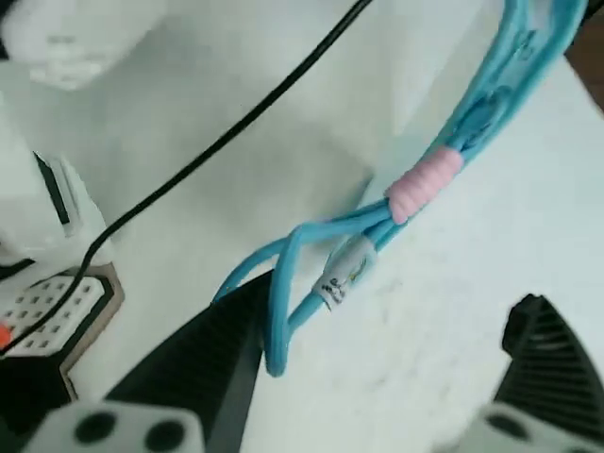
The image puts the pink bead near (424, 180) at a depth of 18 cm.
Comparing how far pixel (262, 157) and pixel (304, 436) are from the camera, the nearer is pixel (304, 436).
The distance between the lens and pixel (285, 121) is 38 cm.
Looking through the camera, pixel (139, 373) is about 9 cm away.
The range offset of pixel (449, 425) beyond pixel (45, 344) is 5 cm.
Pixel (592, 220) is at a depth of 41 cm.
